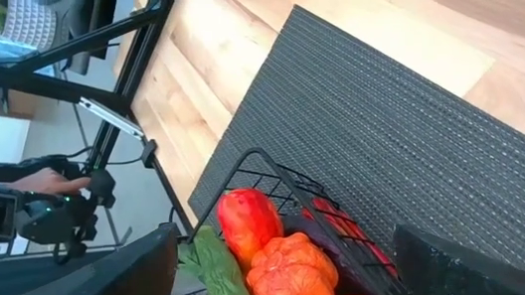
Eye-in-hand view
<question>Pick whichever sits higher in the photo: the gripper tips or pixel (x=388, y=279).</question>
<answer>In the photo, the gripper tips appear higher than pixel (x=388, y=279).</answer>
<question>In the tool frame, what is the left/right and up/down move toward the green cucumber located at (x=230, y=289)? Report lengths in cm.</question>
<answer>Go 3.5 cm to the left and 12.0 cm down.</answer>
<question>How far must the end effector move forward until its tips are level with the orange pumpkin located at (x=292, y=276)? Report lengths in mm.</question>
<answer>117 mm in the pointing direction.</answer>
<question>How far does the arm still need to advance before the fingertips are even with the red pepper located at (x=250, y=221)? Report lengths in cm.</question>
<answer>17.2 cm more.</answer>
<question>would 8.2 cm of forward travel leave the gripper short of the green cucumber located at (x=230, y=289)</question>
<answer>yes</answer>
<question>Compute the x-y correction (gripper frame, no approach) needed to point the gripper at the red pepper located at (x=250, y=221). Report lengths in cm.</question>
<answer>The sideways and vertical offset from the gripper's axis to the red pepper located at (x=250, y=221) is 2.0 cm to the left and 8.6 cm down.</answer>
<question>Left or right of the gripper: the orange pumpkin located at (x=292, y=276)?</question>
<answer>I'm going with right.</answer>
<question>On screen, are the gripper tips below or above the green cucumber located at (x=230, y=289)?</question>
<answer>The gripper tips appear above the green cucumber located at (x=230, y=289) in the frame.</answer>
